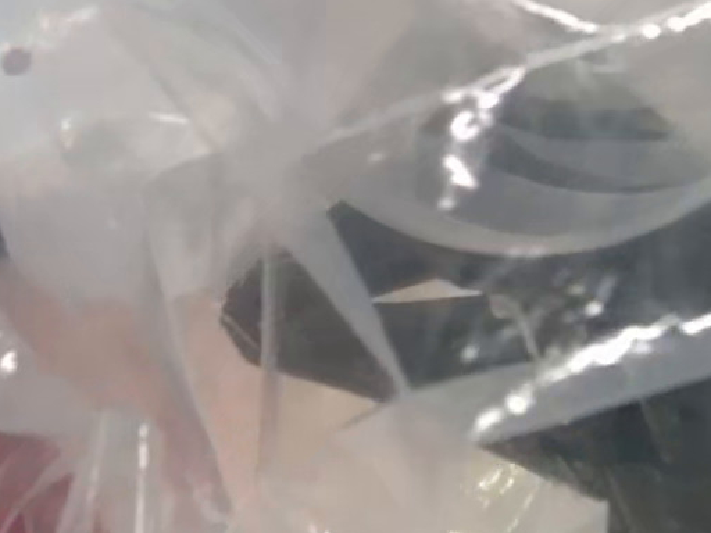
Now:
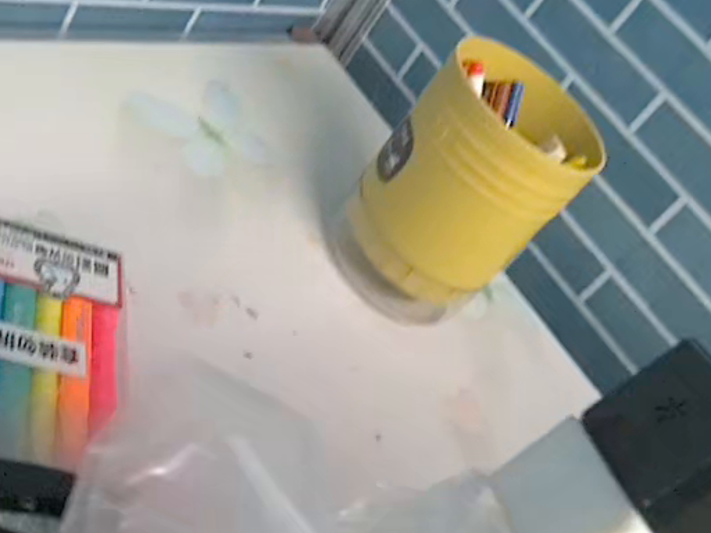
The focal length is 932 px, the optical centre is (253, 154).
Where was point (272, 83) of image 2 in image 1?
out of view
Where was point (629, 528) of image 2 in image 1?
moved
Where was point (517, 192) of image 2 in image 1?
out of view
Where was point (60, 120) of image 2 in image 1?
out of view
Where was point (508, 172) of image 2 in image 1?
out of view
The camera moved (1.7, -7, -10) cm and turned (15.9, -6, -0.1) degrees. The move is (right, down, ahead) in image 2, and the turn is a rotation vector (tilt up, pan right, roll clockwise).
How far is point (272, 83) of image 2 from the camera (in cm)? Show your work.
In image 1: out of view, so can't triangulate
Estimated depth: about 74.8 cm
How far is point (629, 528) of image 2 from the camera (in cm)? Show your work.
In image 1: it moved, so can't triangulate
Estimated depth: about 14.1 cm
